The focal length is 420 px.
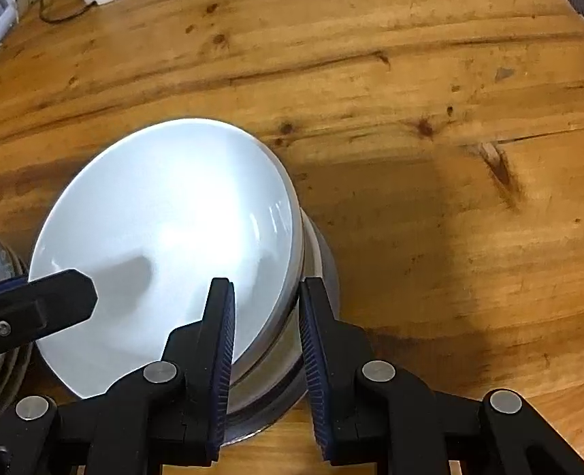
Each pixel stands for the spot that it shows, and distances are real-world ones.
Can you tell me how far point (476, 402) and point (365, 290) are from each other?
0.425ft

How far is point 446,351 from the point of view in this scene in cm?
18.2

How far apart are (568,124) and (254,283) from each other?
0.216 meters

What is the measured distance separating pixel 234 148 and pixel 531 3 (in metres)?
0.306

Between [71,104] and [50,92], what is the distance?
0.059 meters

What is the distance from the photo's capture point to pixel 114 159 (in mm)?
163

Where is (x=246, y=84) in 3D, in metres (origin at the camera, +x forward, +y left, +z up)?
(0.299, 0.034, 0.115)

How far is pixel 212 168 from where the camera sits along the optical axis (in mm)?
162

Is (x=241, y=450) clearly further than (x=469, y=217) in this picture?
No

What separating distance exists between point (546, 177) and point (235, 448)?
8.57 inches

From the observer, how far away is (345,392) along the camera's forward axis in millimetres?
80

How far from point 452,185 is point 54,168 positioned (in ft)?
1.012

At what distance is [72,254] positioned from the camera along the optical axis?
161 mm

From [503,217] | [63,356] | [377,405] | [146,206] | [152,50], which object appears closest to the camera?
[377,405]

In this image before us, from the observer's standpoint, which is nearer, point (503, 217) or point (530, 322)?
point (530, 322)

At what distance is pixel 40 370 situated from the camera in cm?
22.3

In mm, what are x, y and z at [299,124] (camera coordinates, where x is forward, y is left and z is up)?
(268, -5, 74)

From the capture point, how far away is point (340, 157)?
0.812 feet

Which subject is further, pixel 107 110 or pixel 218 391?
pixel 107 110

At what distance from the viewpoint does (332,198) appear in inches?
9.26

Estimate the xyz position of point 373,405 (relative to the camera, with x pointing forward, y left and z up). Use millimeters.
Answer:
(78, -17, -34)

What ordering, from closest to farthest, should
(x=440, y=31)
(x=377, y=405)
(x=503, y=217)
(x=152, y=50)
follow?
1. (x=377, y=405)
2. (x=503, y=217)
3. (x=440, y=31)
4. (x=152, y=50)

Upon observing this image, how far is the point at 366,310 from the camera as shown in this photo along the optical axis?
0.660ft
